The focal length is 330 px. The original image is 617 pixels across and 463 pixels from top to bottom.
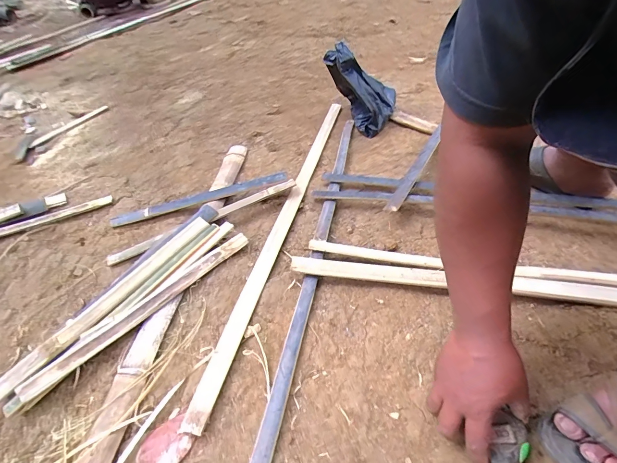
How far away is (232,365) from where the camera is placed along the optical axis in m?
0.496

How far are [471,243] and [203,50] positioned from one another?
1503 millimetres

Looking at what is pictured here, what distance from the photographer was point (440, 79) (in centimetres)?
31.3

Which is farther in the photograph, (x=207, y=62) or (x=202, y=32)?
(x=202, y=32)

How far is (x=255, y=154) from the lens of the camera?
2.843 ft

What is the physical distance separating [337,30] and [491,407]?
1586 mm

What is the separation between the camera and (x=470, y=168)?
29.8cm

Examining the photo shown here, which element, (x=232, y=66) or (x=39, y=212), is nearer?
(x=39, y=212)

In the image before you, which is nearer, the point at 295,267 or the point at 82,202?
the point at 295,267

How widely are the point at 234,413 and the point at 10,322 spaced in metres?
0.455

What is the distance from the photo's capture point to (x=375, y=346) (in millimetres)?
504

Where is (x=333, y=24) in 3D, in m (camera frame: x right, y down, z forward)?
(0.118, -0.974, 1.550)

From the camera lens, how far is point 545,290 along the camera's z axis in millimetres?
537

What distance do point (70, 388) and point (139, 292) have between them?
164mm

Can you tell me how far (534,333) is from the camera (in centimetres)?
49.6

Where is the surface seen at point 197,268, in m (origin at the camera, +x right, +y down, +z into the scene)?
(-0.202, 0.068, 0.598)

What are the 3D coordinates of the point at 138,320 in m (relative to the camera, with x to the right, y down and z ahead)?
(-0.278, 0.145, 0.540)

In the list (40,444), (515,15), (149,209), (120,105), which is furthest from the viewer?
(120,105)

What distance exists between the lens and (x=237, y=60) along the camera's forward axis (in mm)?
1286

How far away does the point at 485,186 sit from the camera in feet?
0.987

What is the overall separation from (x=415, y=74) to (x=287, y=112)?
46.2 cm

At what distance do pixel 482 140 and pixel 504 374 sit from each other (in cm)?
25.1

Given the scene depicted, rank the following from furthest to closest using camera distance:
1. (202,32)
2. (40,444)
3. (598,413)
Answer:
(202,32) → (40,444) → (598,413)
